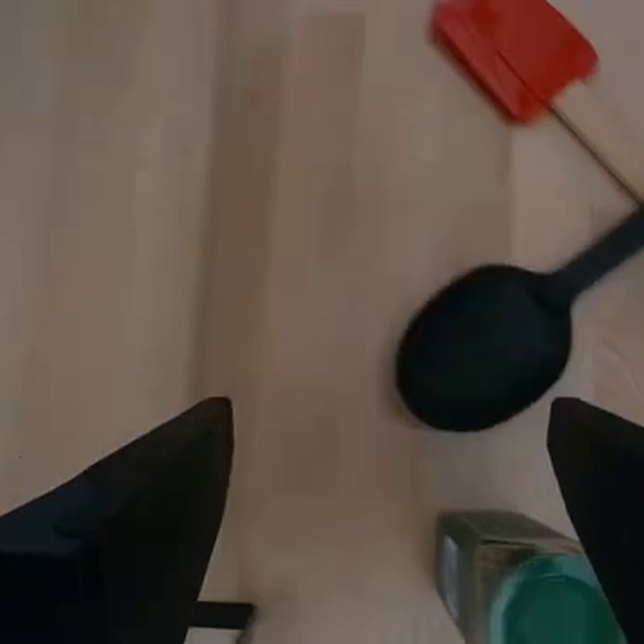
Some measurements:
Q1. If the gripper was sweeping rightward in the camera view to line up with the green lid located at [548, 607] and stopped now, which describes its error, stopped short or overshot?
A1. stopped short

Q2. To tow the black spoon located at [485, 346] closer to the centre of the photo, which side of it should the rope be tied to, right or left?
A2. left

